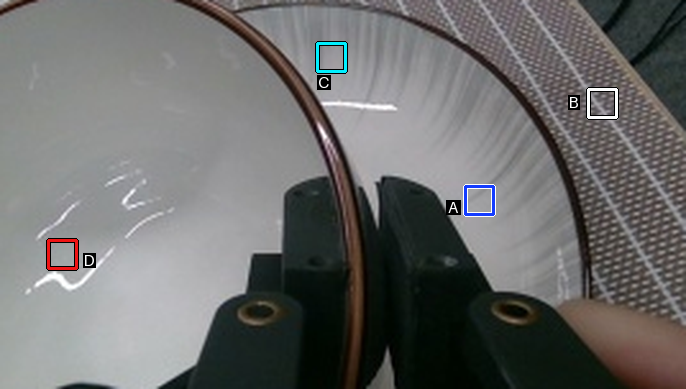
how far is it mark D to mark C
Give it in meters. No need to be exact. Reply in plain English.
Going straight from mark D to mark C covers 0.11 m.
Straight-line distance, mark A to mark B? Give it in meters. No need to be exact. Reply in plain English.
Mark A and mark B are 0.05 m apart.
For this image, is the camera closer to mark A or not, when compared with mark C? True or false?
true
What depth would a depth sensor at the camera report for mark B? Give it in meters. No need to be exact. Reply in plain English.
Measured from the camera, mark B is 0.17 m away.
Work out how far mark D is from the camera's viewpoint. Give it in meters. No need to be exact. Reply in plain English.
The z-distance from the camera to mark D is 0.17 m.
